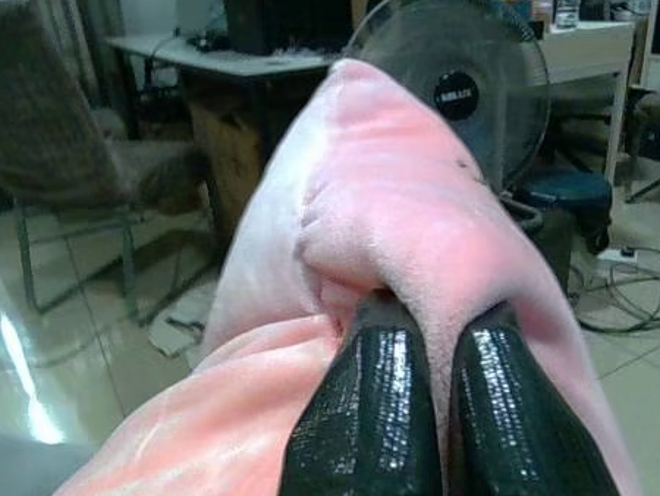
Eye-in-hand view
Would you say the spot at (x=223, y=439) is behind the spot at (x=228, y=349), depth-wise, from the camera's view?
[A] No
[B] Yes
A
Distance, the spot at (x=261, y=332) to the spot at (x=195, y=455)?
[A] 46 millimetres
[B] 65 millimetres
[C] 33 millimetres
C
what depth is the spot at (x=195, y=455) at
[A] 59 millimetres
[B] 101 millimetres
B
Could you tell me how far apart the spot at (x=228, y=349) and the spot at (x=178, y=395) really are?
15 millimetres
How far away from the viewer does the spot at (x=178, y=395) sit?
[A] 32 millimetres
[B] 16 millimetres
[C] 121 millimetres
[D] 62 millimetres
C
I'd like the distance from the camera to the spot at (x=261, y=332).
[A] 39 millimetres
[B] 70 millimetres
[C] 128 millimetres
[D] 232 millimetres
C
